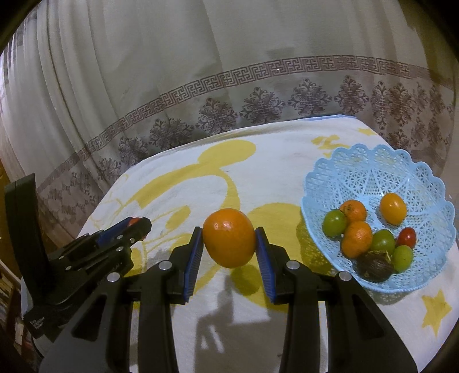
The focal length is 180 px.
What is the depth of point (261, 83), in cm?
44.4
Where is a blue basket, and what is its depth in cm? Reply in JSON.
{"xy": [361, 174], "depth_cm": 21.0}
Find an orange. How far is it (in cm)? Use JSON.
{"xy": [228, 233], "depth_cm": 10.6}
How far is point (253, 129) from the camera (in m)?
0.458
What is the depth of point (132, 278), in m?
0.066
